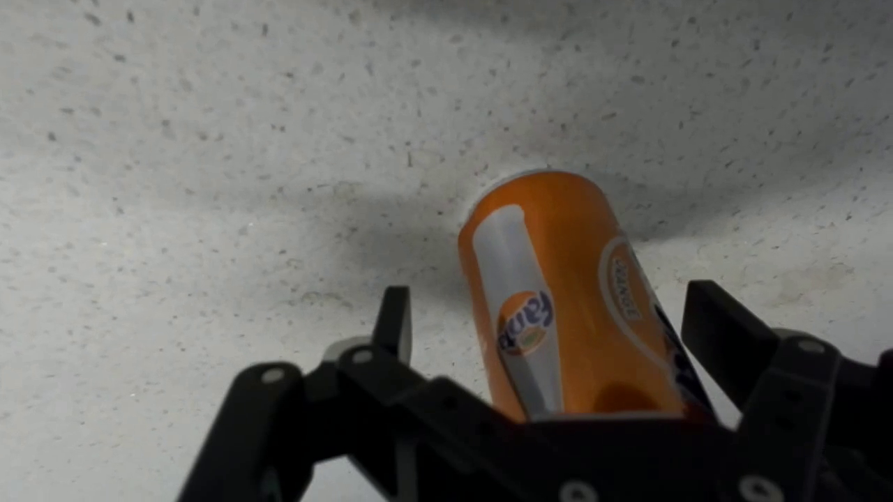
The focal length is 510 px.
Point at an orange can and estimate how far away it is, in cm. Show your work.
Pixel: (558, 278)
Opposite edges: (484, 364), (647, 281)
Size in pixels = sqrt((647 - 484)**2 + (364 - 281)**2) = 183 px
Actual size ~ 5.5 cm
Depth = focal length * actual size / size in pixels = 510 * 5.5 / 183 = 15.3 cm
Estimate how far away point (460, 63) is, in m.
0.142
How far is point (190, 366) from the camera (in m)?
0.235
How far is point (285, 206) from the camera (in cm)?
17.2
